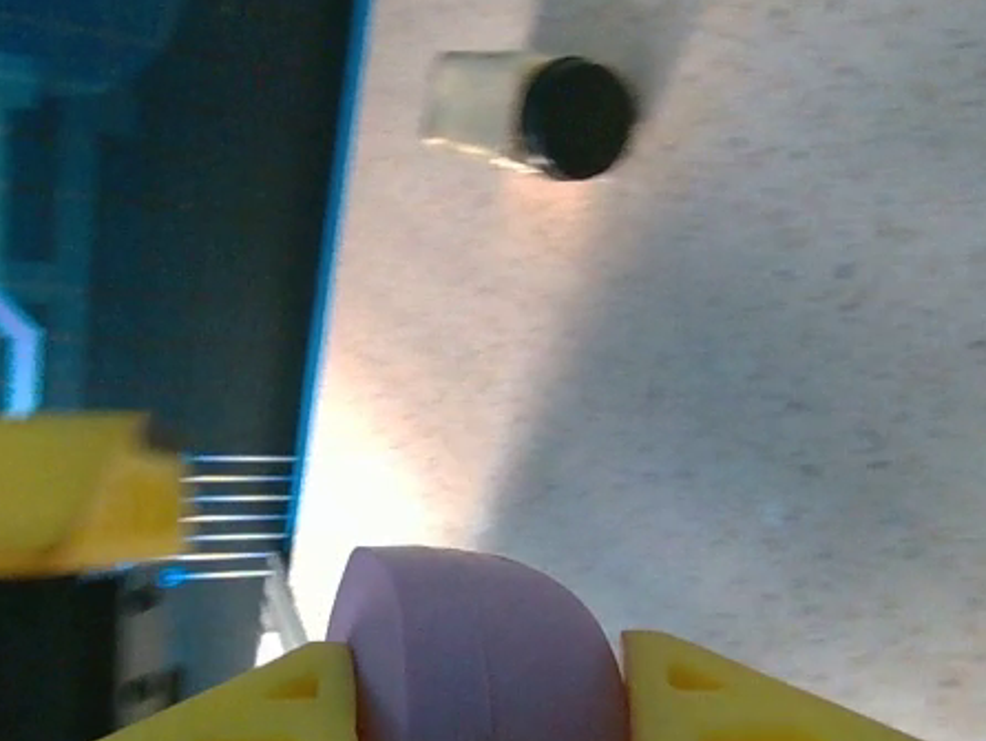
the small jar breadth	1.6 inches
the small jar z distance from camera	11.7 inches
